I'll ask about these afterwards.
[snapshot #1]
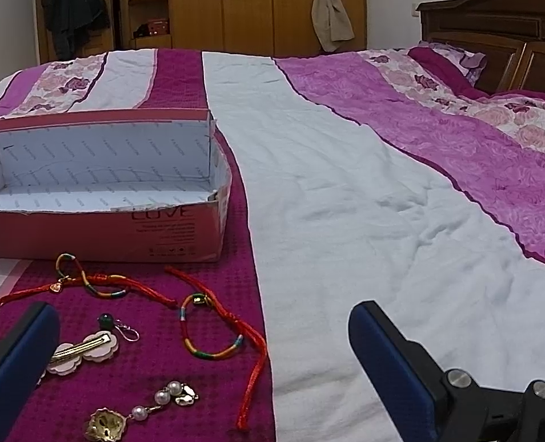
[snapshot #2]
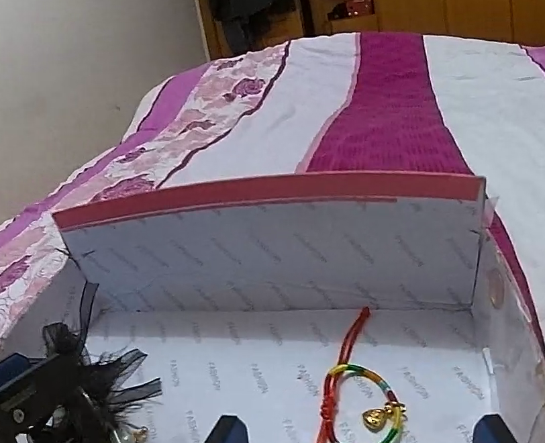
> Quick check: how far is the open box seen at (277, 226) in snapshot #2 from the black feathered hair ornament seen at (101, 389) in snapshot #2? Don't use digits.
One hundred thirty millimetres
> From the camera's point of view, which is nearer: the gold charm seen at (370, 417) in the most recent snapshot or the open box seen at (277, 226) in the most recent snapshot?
The gold charm
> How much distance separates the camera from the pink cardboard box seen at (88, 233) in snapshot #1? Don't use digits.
Two hundred twenty-four millimetres
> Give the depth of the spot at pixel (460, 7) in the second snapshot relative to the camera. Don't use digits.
Two thousand one millimetres
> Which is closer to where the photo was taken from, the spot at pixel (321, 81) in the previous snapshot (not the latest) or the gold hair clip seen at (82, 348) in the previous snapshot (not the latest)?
The gold hair clip seen at (82, 348) in the previous snapshot (not the latest)
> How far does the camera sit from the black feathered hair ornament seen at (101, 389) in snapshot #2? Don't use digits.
One hundred ninety-eight millimetres
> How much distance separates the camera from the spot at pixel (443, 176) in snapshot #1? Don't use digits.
Four hundred twenty-seven millimetres
